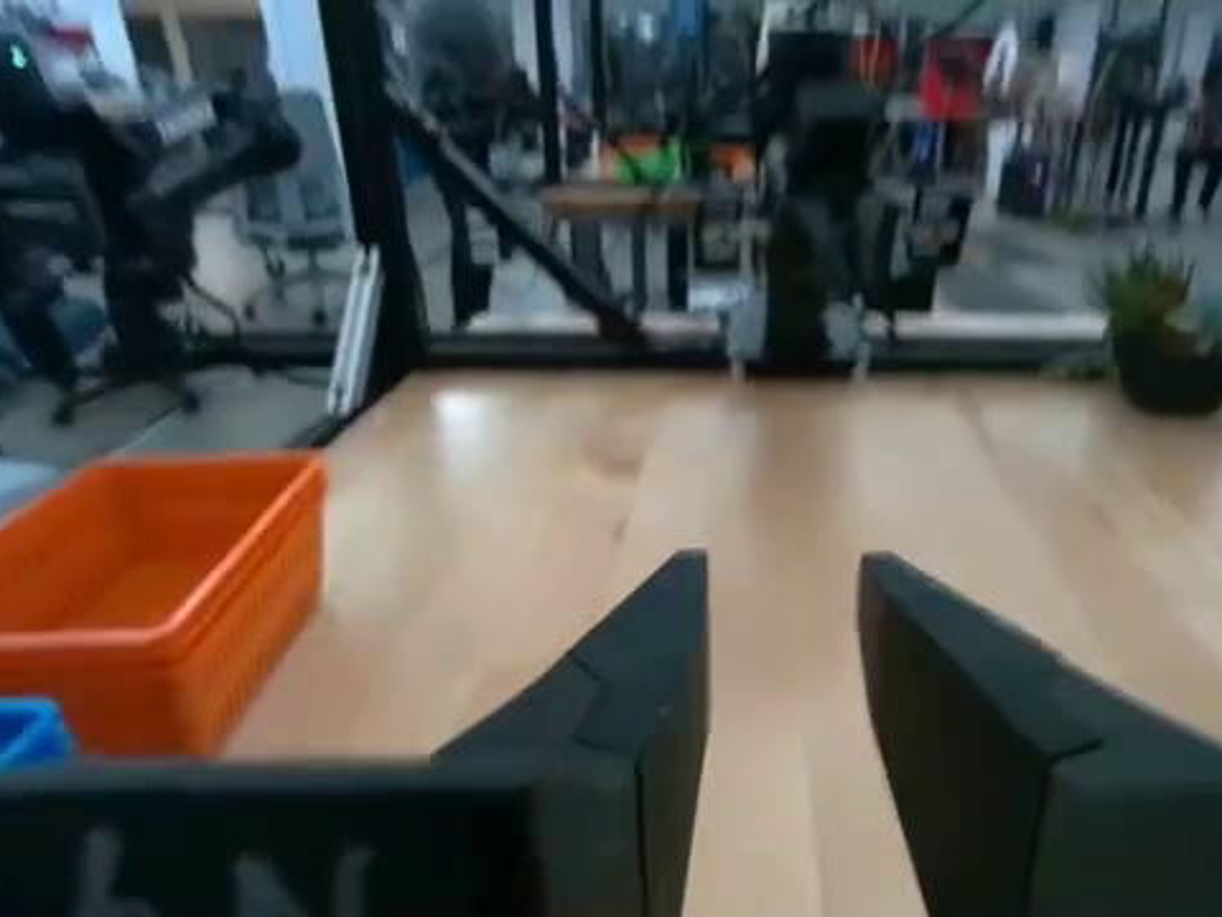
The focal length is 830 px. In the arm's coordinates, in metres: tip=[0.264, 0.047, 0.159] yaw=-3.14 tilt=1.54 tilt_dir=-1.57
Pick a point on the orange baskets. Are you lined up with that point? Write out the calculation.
Orange baskets: pixel (131, 599)
Where the gripper would land if lowered vertically: below the picture
Offset right in the picture ≈ -0.296 m
Offset up in the picture ≈ 0.242 m
Picture right, in the arm's axes = (cos(yaw), sin(yaw)) = (cos(-3.14), sin(-3.14)) = (-1.000, -0.002)
Picture up, in the arm's axes = (-sin(yaw), cos(yaw)) = (0.002, -1.000)
Move = offset right * picture right + offset up * picture up = -0.296 * (-1.000, -0.002) + 0.242 * (0.002, -1.000) = (0.296, -0.241) m
New position = tip + move = (0.264, 0.047) + (0.296, -0.241) = (0.560, -0.194) m
Distance to move = sqrt(0.296^2 + (-0.241)^2) = 0.382 m
Lined up (within 0.02 m)? 0.382 >= 0.02, so no
